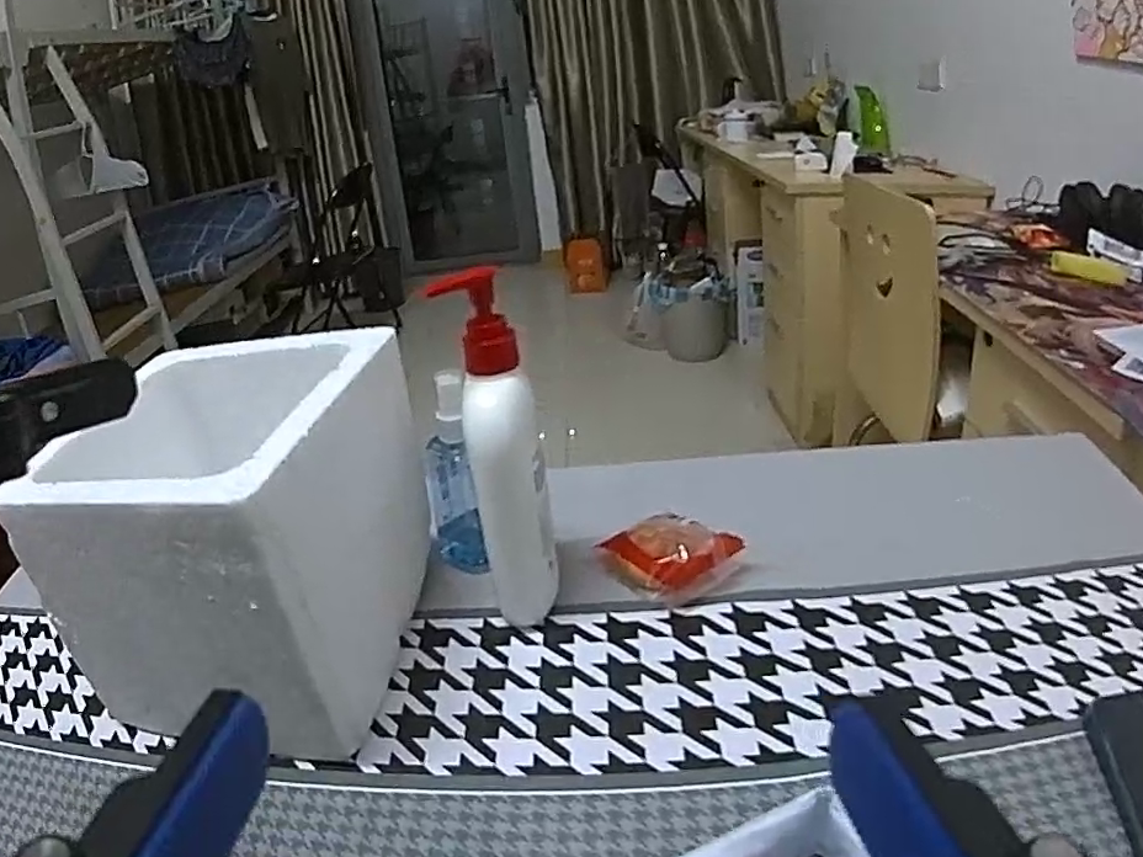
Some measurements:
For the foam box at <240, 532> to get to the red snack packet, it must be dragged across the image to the right.
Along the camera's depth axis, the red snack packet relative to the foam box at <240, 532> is farther.
